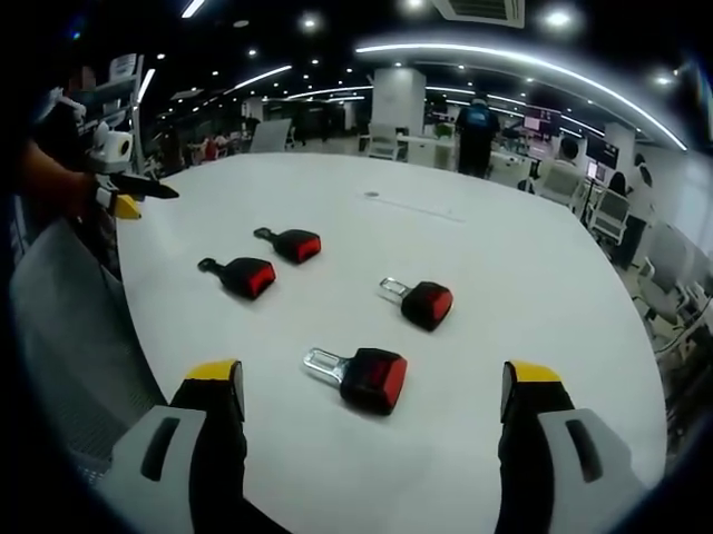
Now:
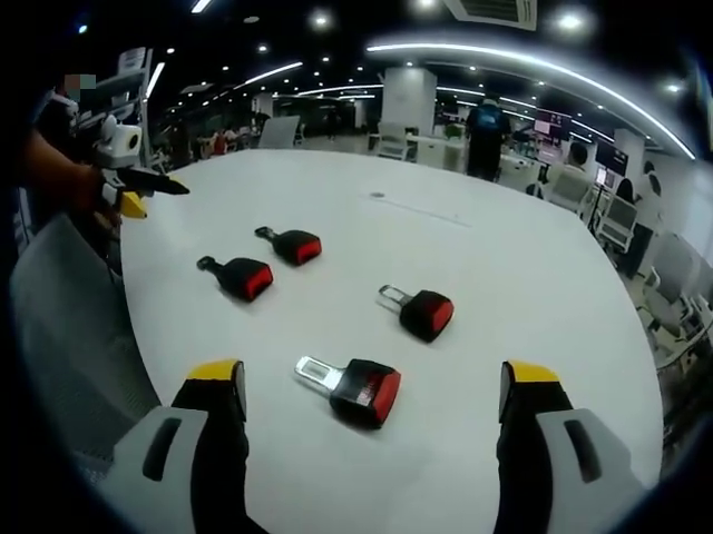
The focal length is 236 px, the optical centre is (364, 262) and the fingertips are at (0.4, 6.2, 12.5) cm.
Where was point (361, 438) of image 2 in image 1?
[371, 426]
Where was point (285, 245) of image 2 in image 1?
[285, 244]
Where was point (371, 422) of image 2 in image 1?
[381, 408]
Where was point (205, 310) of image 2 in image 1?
[208, 310]
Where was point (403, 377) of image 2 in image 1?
[409, 364]
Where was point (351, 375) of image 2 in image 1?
[359, 364]
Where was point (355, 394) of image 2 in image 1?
[364, 382]
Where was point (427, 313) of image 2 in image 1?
[427, 303]
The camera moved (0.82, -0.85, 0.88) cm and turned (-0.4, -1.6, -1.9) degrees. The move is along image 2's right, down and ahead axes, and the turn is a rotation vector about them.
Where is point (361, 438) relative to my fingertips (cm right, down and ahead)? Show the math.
In image 1: (371, 426)
Lens distortion: too large to triangulate
Depth ≈ 14.4 cm
Right of the camera ≈ -0.2 cm
Down from the camera ≈ 13.6 cm
Offset = (right, down, depth) − fingertips = (-0.2, 13.6, 14.4) − (0.4, 6.2, 12.5) = (-0.6, 7.4, 1.9) cm
Between the fingers? no
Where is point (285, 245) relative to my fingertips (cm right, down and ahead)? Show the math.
In image 1: (285, 244)
Lens distortion: small
Corrected for the turn = (285, 244) rotated by (0.4, 1.6, 1.9) degrees = (293, 240)
Parallax in x = 293 − 285 = 8 px, too small to triangulate
Depth ≈ 34.0 cm
Right of the camera ≈ -11.8 cm
Down from the camera ≈ -2.6 cm
Offset = (right, down, depth) − fingertips = (-11.8, -2.6, 34.0) − (0.4, 6.2, 12.5) = (-12.2, -8.8, 21.5) cm
Between the fingers? no
